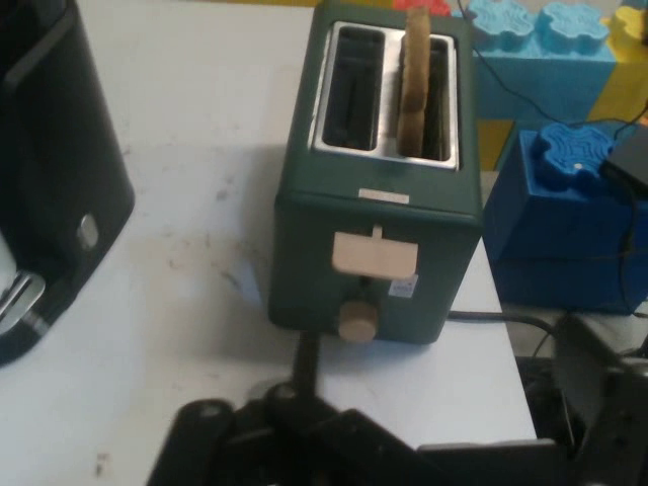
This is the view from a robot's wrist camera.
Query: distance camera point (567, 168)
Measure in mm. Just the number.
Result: 936
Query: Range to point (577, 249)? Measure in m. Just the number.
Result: 1.042
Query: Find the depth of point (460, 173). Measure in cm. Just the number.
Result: 38.4
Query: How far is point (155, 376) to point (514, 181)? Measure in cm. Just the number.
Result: 75.0
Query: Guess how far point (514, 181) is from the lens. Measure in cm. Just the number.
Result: 102.4
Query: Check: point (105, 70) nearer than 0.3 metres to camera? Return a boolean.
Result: False
